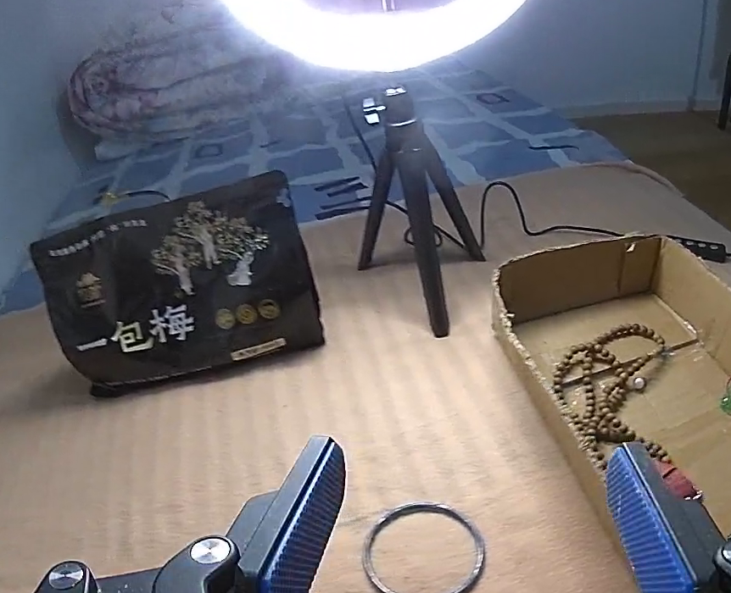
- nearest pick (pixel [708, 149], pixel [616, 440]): Pixel [616, 440].
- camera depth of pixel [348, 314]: 47.5 cm.
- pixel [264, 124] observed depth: 103.8 cm.
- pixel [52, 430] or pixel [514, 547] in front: Pixel [514, 547].
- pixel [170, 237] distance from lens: 38.9 cm.
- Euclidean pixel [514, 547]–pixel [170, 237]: 32.7 cm.
